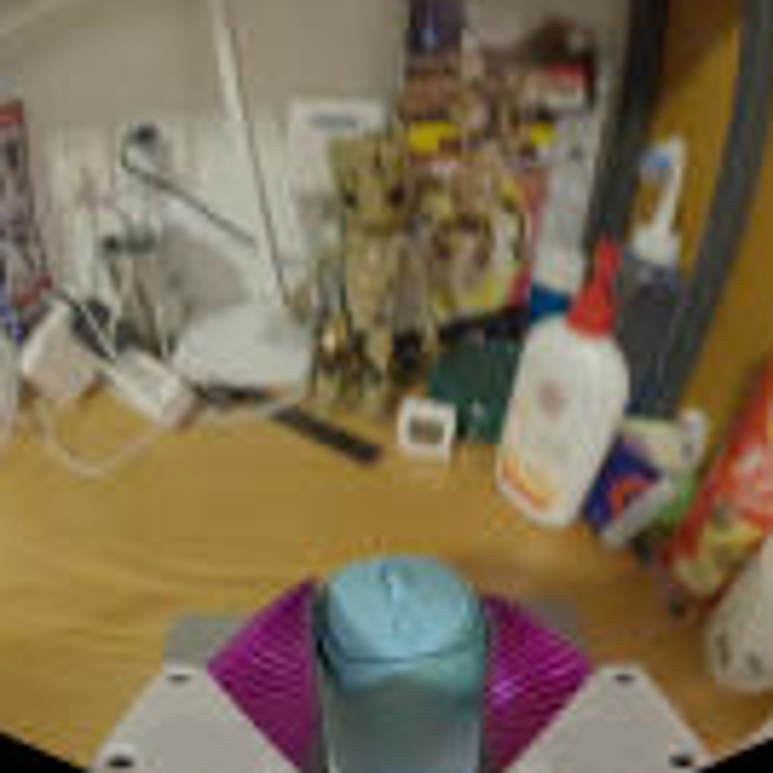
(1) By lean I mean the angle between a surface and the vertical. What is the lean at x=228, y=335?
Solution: 87 deg
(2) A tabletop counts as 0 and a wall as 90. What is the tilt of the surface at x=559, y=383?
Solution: 86 deg
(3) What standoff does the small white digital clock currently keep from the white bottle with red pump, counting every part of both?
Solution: 4 centimeters
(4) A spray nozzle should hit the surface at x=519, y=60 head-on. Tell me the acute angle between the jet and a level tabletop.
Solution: 1 deg
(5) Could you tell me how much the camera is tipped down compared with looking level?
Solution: 37 deg
